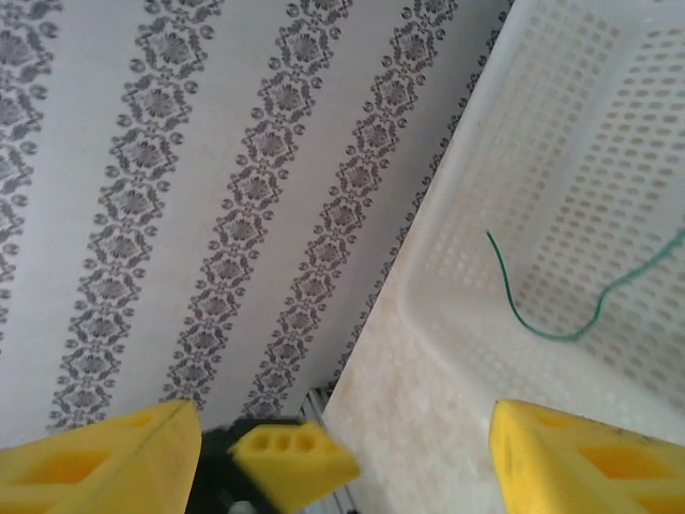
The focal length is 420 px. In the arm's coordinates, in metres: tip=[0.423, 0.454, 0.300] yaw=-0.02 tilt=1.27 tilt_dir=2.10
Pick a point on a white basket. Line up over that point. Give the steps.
White basket: at (564, 161)
Spot straight below the gripper: right of the picture
Error right in the picture ≈ -0.060 m
Error up in the picture ≈ 0.247 m
Picture right, in the arm's axes = (cos(yaw), sin(yaw)) = (cos(-0.02), sin(-0.02)) = (1.000, -0.020)
Picture up, in the arm's axes = (-sin(yaw), cos(yaw)) = (0.020, 1.000)
Move = error right × picture right + error up × picture up = -0.060 × (1.000, -0.020) + 0.247 × (0.020, 1.000) = (-0.055, 0.248) m
Target = tip + move = (0.423, 0.454) + (-0.055, 0.248) = (0.368, 0.702) m
Length of the move = √((-0.055)² + 0.248²) = 0.254 m
Lined up to begin with (within 0.02 m)? 0.254 ≥ 0.02, so no
